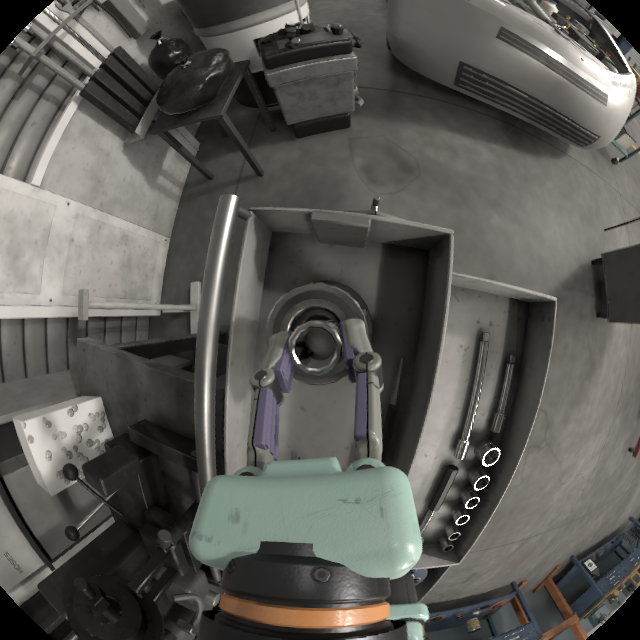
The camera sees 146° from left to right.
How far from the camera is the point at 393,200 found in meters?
1.03

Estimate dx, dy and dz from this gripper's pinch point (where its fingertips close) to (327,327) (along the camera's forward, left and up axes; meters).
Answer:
(-0.008, -0.005, 0.013)

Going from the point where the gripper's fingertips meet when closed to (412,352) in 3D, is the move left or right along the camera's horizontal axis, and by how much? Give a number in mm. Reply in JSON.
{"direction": "right", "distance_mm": 118}

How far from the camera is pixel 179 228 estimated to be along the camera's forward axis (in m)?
1.16

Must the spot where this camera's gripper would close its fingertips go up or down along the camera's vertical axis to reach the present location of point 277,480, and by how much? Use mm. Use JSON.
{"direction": "down", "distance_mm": 22}

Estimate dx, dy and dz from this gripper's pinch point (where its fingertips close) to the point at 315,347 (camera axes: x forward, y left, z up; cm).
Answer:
(1.9, 0.2, 0.1)

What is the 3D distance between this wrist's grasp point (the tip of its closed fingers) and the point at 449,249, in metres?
0.18

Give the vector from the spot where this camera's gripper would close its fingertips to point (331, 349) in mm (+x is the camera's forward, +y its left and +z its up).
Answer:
(18, -8, 0)

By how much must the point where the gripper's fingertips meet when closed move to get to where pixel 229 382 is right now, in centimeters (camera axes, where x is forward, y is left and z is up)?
(12.4, 9.6, -5.0)

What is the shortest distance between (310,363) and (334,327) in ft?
0.08

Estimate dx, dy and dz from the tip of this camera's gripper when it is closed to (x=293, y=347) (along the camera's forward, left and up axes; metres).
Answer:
(-0.006, 0.012, 0.004)

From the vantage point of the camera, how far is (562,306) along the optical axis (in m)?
0.92

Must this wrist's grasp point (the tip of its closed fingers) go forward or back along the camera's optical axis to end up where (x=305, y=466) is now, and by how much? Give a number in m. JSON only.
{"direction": "back", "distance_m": 0.071}

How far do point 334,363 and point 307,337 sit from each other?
3.3 centimetres

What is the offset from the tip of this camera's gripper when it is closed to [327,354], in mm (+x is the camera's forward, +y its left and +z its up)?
(18, -6, -3)

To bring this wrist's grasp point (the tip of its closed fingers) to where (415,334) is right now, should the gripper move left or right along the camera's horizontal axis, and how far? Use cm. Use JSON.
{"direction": "right", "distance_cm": 12.1}

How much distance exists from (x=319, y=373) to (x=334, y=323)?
0.176 ft

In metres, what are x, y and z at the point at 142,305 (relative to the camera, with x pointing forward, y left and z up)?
(0.756, 0.648, 0.053)

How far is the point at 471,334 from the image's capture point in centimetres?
34.2

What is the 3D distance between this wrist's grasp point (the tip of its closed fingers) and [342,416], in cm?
21.7
